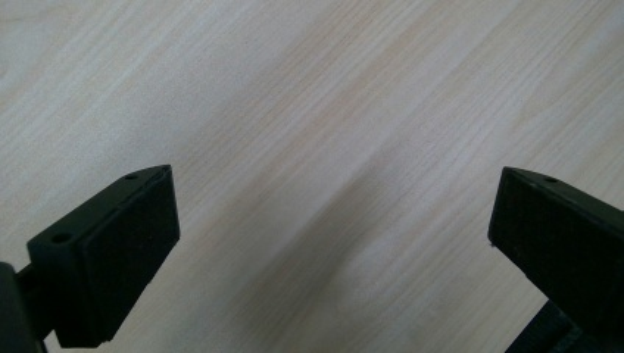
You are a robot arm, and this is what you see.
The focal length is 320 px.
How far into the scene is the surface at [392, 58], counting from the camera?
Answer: Around 14.1 cm.
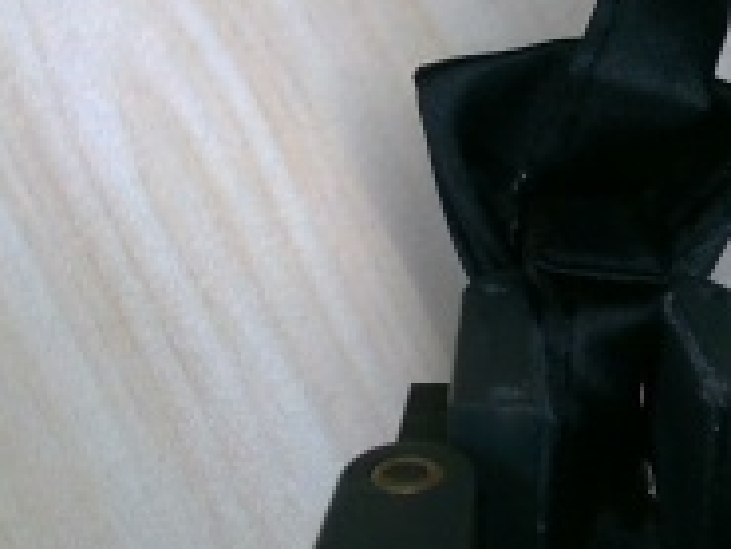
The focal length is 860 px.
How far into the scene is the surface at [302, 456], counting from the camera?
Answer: Around 13.3 cm.
